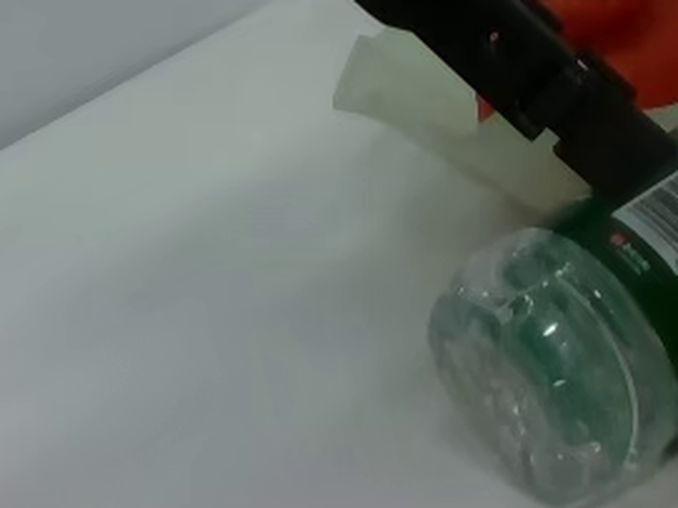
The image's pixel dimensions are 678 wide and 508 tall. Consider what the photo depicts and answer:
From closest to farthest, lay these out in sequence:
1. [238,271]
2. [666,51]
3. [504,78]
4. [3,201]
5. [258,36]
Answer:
[504,78] < [666,51] < [238,271] < [3,201] < [258,36]

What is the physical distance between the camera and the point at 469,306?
35.9 centimetres

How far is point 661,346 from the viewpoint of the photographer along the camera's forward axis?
12.95 inches

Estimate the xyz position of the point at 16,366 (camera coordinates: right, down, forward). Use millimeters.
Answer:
(-121, 42, 570)

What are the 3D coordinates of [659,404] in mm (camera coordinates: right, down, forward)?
(68, 32, 333)

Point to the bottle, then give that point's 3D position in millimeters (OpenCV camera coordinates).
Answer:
(631,324), at (62, 15, 330)

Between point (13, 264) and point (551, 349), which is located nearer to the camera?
point (551, 349)

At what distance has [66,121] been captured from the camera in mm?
880

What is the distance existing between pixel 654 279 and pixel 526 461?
62mm

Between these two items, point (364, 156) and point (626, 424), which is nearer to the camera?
point (626, 424)

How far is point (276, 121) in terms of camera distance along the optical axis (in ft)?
2.374

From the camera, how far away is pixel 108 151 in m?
0.783

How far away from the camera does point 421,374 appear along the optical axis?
0.447 m

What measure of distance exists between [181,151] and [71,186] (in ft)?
0.203

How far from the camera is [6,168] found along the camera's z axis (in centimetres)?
82.8

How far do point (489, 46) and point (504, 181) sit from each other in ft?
0.523

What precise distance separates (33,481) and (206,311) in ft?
0.322

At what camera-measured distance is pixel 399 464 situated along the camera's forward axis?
0.407 metres
